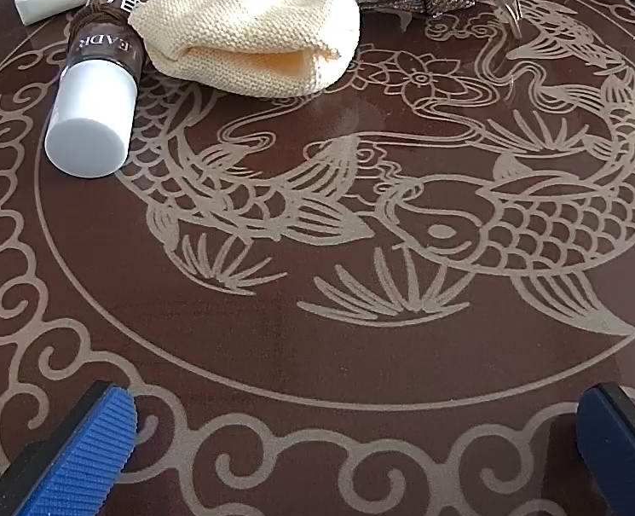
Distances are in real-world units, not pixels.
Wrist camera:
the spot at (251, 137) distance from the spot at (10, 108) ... 4 inches.
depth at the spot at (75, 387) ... 5 inches.
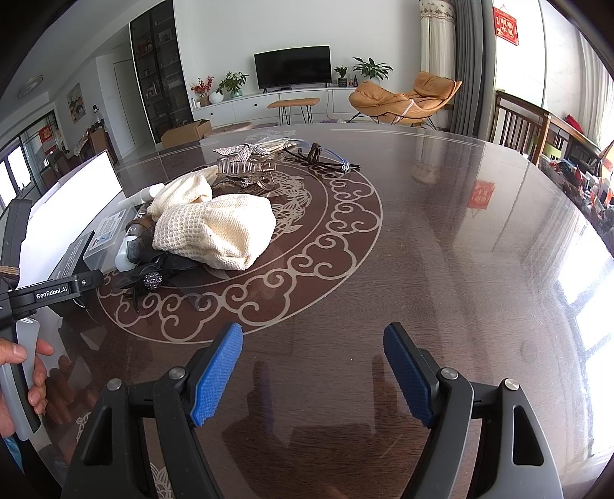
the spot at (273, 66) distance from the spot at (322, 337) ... 120 inches.
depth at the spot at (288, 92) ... 85 inches.
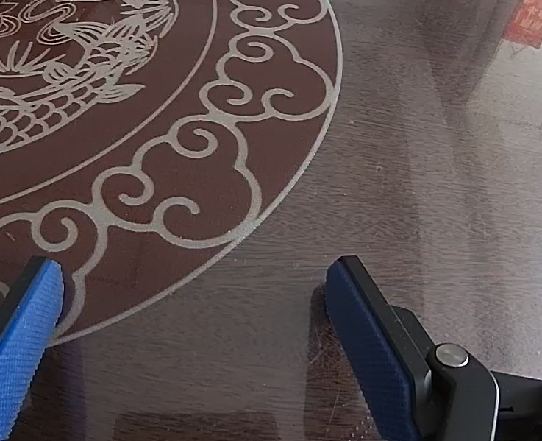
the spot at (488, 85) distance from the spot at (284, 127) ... 4 inches.
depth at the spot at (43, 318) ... 4 inches.
